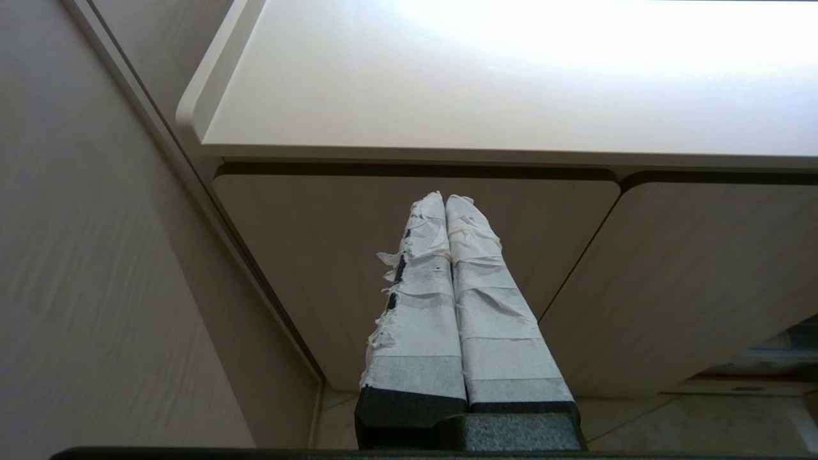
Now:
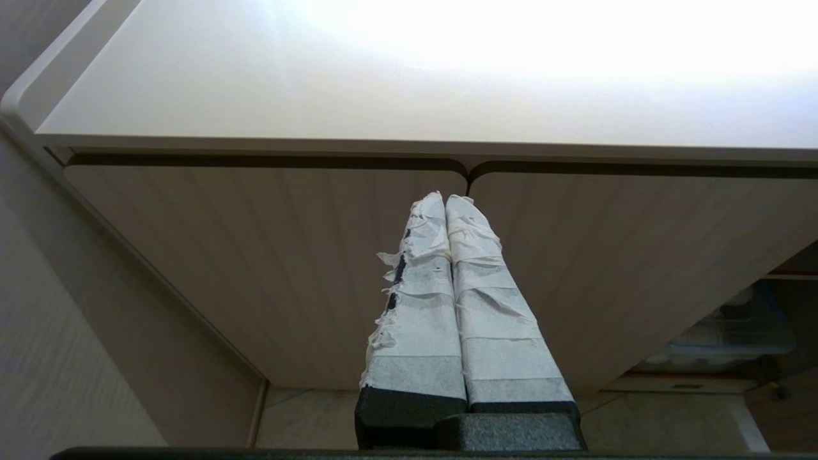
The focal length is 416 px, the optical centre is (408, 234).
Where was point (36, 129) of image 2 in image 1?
[202, 140]
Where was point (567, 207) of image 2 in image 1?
[706, 216]
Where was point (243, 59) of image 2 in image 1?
[386, 67]
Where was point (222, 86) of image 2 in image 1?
[374, 95]
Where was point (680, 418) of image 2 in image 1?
[737, 420]
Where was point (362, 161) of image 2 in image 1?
[518, 171]
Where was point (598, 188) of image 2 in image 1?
[746, 197]
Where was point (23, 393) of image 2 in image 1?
[166, 402]
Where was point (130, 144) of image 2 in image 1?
[293, 153]
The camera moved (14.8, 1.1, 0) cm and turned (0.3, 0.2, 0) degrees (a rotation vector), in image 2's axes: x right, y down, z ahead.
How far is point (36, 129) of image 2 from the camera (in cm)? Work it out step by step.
Same point in image 1: (202, 140)
Lens distortion: small
Corrected for the turn = (202, 140) rotated by (-0.3, -0.2, 0) degrees = (200, 142)
Parallax in x = 200 - 36 = 164 px
Pixels from centre = 200 - 408 = -208 px
Depth = (focal length · move right - pixels from centre · move ahead) / parallax = (416 · 14.8 - (-208) · 0) / 164 = (6156.8 - 0) / 164 = 6156.8 / 164 = 37.5 cm
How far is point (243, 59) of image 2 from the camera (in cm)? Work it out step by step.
Same point in image 1: (386, 67)
Lens distortion: small
Corrected for the turn = (386, 67) rotated by (-0.3, -0.2, 0) degrees = (385, 69)
Parallax in x = 385 - 243 = 142 px
Pixels from centre = 385 - 408 = -23 px
Depth = (focal length · move right - pixels from centre · move ahead) / parallax = (416 · 14.8 - (-23) · 0) / 142 = (6156.8 - 0) / 142 = 6156.8 / 142 = 43.4 cm
